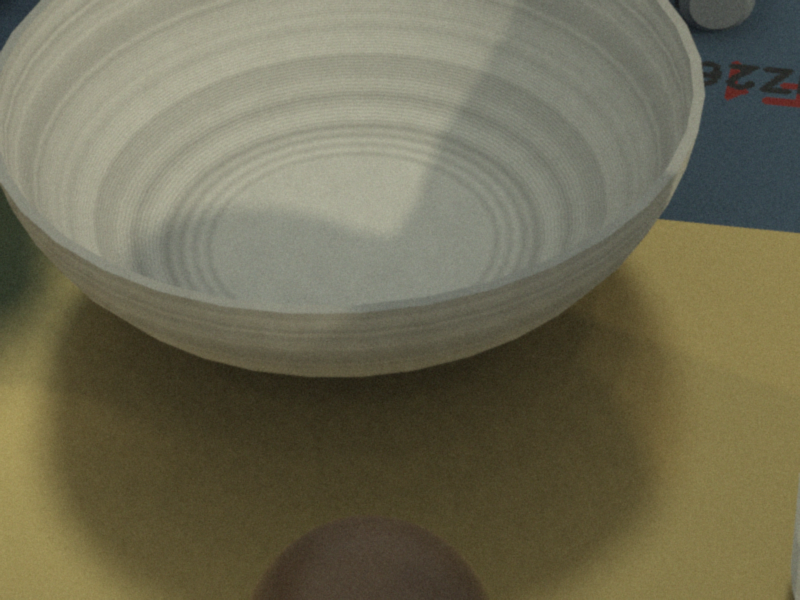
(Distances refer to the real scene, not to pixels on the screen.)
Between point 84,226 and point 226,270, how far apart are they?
4.1cm

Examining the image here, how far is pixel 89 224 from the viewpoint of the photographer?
676 mm

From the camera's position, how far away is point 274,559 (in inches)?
21.34

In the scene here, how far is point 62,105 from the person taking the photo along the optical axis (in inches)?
27.32

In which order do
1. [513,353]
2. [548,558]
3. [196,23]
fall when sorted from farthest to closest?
[196,23] → [513,353] → [548,558]

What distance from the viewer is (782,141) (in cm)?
72.9

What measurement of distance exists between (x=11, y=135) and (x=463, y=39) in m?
0.144

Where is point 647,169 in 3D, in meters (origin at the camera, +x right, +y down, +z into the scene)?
(0.067, -0.035, 0.669)

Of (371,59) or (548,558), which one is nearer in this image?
(548,558)

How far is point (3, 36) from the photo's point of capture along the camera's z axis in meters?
0.785

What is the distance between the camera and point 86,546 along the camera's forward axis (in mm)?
610

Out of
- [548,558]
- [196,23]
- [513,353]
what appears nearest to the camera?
[548,558]

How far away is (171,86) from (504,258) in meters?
0.115

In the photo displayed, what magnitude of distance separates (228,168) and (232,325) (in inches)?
5.20

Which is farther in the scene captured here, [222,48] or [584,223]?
[222,48]

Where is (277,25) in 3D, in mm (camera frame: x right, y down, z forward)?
(-36, -82, 736)

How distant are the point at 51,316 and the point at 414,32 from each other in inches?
5.62

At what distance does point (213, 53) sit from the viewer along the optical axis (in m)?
0.730

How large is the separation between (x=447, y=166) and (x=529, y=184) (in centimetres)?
2.7

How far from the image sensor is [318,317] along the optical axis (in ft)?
1.922

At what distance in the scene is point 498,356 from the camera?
65.9 centimetres

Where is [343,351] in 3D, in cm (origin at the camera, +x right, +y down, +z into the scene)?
(-1.4, 1.2, 59.8)

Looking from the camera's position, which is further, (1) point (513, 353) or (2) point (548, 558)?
(1) point (513, 353)
